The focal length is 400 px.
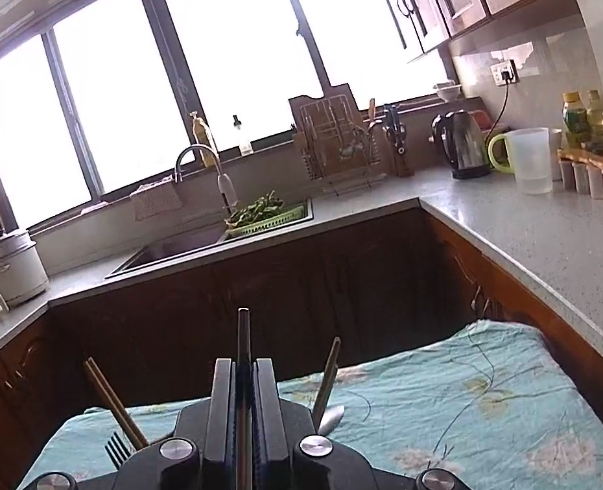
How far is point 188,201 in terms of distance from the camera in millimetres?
1663

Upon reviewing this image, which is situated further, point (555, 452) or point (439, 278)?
point (439, 278)

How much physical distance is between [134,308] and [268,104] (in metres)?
1.050

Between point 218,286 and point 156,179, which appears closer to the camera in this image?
point 218,286

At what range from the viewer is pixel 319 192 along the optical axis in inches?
62.34

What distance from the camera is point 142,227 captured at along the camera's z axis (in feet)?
5.553

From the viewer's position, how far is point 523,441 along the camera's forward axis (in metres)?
0.313

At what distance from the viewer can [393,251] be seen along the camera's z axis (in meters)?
1.157

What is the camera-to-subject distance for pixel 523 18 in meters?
0.772

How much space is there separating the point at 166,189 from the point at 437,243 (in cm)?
114.4

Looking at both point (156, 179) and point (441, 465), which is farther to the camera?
point (156, 179)

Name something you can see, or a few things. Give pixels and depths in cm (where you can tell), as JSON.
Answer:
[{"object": "fork", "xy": [117, 448]}, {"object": "spoon", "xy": [331, 415]}, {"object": "jug", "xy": [532, 159], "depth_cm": 82.5}, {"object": "sink", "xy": [179, 244]}, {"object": "kettle", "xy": [461, 146], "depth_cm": 115.4}]

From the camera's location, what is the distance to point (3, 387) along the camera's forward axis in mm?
907

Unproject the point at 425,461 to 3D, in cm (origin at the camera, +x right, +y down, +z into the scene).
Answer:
(12.9, 20.5, 33.5)

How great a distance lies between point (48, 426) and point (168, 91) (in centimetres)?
152.1

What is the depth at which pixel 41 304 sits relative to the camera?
3.946ft

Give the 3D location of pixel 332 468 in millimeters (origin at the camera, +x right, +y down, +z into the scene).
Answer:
(7, 43, 69)

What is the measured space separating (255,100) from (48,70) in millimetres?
1132
